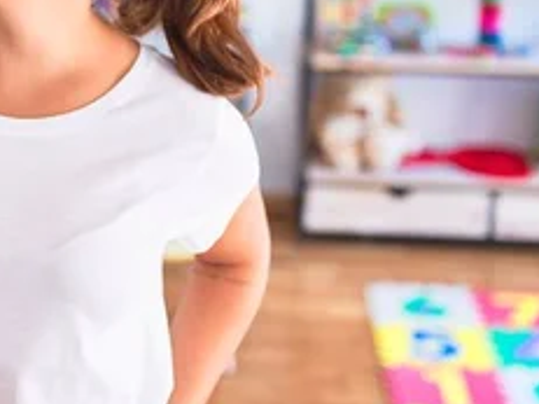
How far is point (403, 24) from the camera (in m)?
4.648
